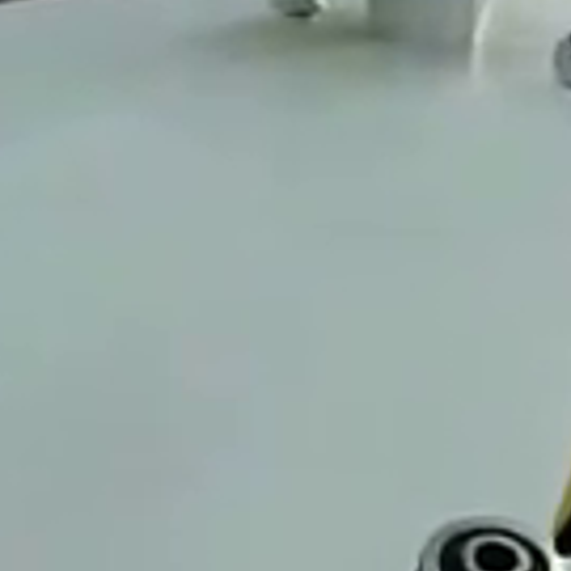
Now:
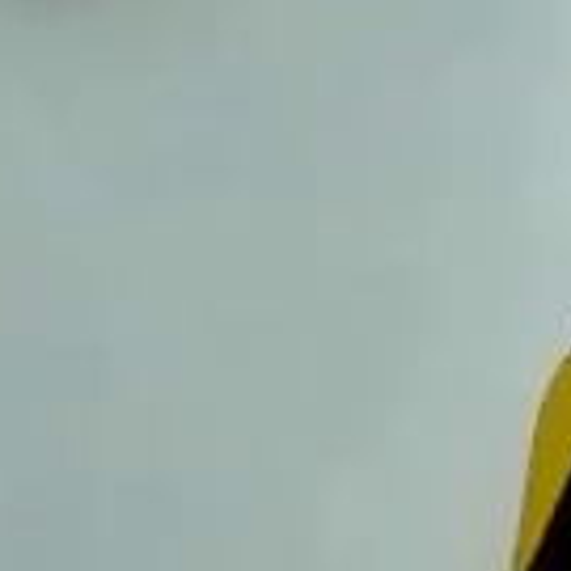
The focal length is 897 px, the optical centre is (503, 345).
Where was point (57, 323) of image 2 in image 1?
[279, 321]
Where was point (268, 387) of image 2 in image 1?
[417, 388]
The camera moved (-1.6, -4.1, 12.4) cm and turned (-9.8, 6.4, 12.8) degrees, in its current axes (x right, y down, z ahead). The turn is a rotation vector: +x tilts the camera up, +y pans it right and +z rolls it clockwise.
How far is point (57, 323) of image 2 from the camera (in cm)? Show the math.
Same point in image 1: (279, 321)
Lens distortion: too large to triangulate
Estimated depth ≈ 24.1 cm
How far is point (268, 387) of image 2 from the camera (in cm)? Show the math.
Same point in image 1: (417, 388)
Lens distortion: small
Corrected for the turn = (417, 388) rotated by (9.8, -6.4, -12.8) degrees = (309, 264)
Disparity in y = 264 - 387 = -123 px
Pixels from centre = 264 - 345 = -81 px
Depth = (focal length * move down - pixels from centre * move ahead) / disparity = (897 * (-4.1) - (-81) * 12.4) / (-123) = (-3677.7 - (-1004.4)) / (-123) = -2673.3 / (-123) = 21.7 cm
